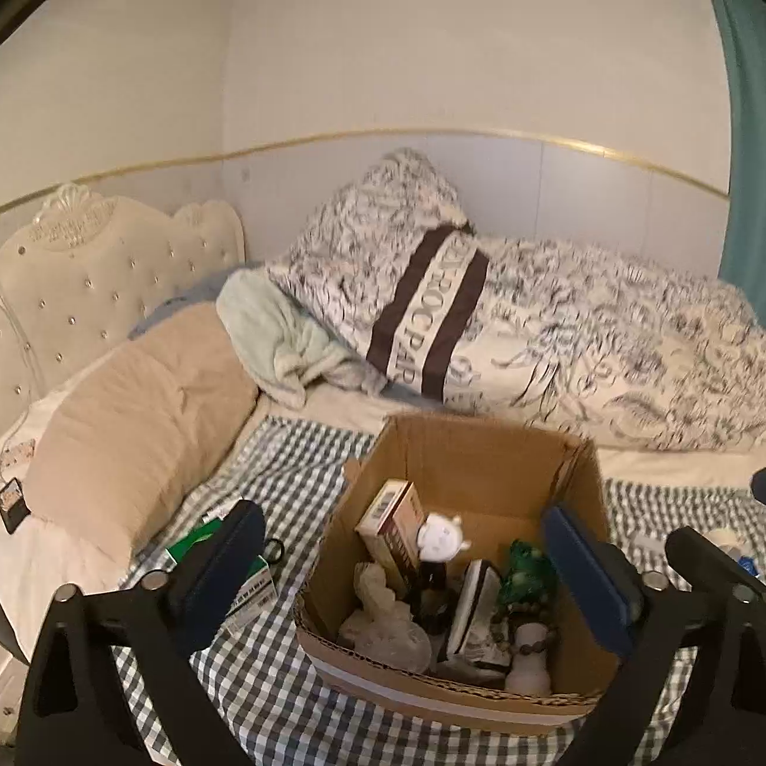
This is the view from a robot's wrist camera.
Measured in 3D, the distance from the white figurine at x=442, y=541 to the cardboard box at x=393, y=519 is 6.1 centimeters.
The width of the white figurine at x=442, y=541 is 4.7 centimeters.
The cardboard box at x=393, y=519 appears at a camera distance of 33.0 centimeters.
